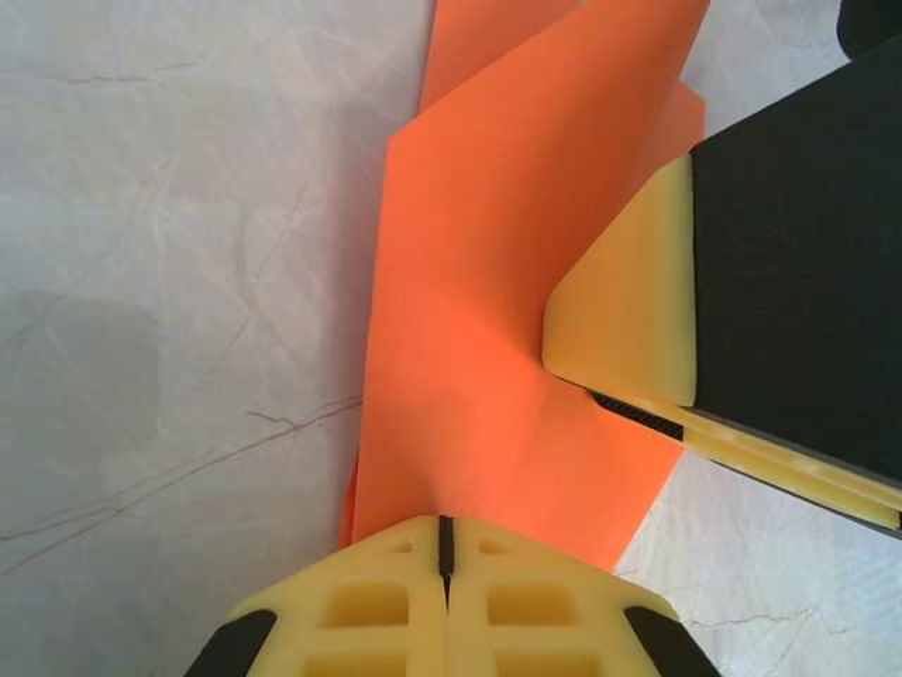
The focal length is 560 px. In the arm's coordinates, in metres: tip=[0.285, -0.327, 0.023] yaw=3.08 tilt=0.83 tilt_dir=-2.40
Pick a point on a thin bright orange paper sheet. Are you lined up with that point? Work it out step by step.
Thin bright orange paper sheet: pixel (555, 99)
Spot straight below the gripper: (428, 543)
Gap right in the picture: about 0.027 m
Gap up in the picture: about 0.088 m
Picture right, in the arm's axes = (cos(yaw), sin(yaw)) = (cos(3.08), sin(3.08)) = (-0.998, 0.062)
Picture up, in the arm's axes = (-sin(yaw), cos(yaw)) = (-0.062, -0.998)
Move = gap right * picture right + gap up * picture up = 0.027 * (-0.998, 0.062) + 0.088 * (-0.062, -0.998) = (-0.032, -0.086) m
Goal = tip + move = (0.285, -0.327) + (-0.032, -0.086) = (0.253, -0.413) m
Distance to move = sqrt((-0.032)^2 + (-0.086)^2) = 0.092 m
Lined up (within 0.02 m)? 0.092 >= 0.02, so no
